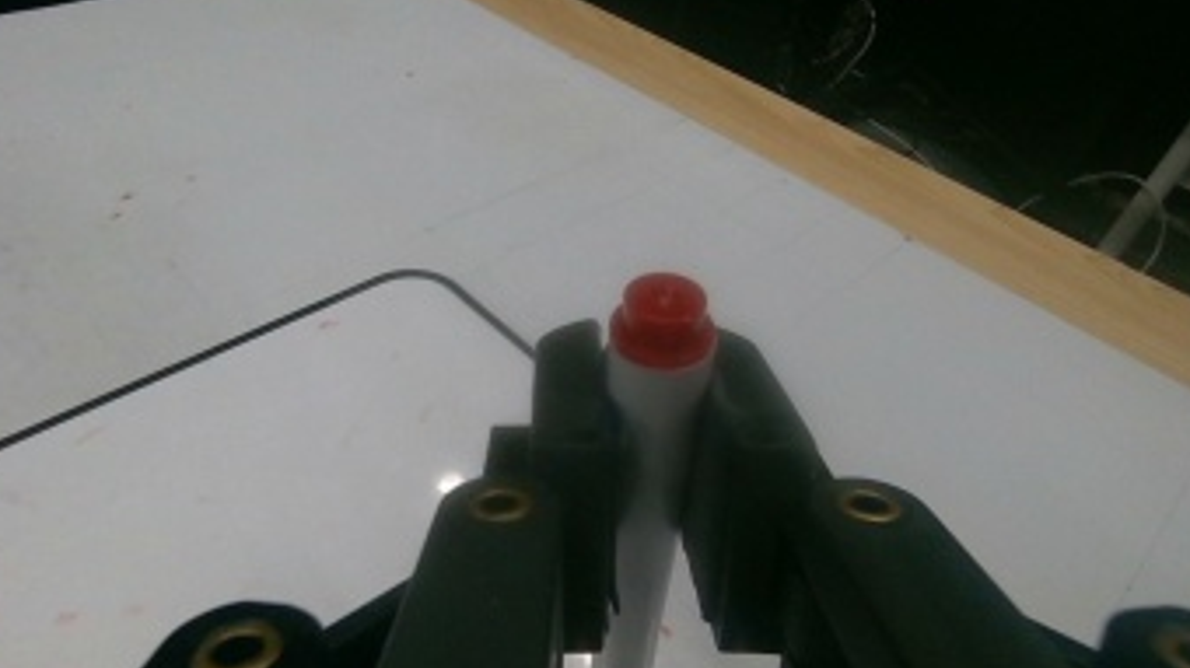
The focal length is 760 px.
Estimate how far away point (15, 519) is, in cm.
18.4
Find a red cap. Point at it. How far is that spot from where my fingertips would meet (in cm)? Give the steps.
Where the fingertips would meet: pixel (636, 411), depth ≈ 11.2 cm
Red cap: pixel (663, 334), depth ≈ 8.3 cm
Forward = object depth - fingertip depth = 8.3 - 11.2 = -2.9 cm
Right of the fingertips ≈ 0.1 cm
Down from the fingertips ≈ -1.0 cm
Distance = √(forward² + right² + down²) = √((-2.9)² + 0.1² + (-1.0)²) = 3.1 cm
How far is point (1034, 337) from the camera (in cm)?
27.3
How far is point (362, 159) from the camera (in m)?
0.317
